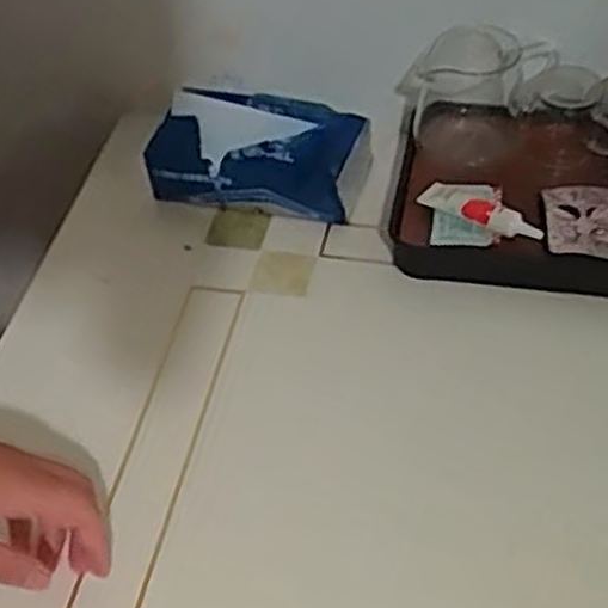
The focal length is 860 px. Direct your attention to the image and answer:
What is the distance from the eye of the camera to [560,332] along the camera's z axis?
23.85 inches

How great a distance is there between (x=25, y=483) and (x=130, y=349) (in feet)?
0.572

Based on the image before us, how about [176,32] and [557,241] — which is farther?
[176,32]

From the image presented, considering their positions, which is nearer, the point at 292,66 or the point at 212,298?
the point at 212,298

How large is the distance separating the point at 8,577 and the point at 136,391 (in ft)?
0.566

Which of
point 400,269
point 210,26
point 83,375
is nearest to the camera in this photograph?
point 83,375

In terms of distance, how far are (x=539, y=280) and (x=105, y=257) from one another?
1.043ft

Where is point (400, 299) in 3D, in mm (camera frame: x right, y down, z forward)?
(71, -3, 630)

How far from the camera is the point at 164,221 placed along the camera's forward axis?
0.687m

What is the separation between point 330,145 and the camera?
0.647 meters

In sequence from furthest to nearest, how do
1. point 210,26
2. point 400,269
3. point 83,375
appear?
point 210,26 → point 400,269 → point 83,375

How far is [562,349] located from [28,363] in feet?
1.199

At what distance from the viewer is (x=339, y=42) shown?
2.199ft

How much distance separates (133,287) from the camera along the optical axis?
63.7 cm

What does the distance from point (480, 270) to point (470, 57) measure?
174 mm

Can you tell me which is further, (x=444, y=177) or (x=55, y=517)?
(x=444, y=177)

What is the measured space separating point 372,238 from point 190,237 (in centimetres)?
14.0

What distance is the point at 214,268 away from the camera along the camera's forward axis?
656 mm

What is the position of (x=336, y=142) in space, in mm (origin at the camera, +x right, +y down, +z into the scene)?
(24, -117, 648)

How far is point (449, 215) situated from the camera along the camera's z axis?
632 millimetres

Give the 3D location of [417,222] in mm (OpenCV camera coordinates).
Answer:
(85, -60, 653)

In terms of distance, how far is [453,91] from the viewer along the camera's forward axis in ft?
2.311

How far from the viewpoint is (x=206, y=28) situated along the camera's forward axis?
2.379ft
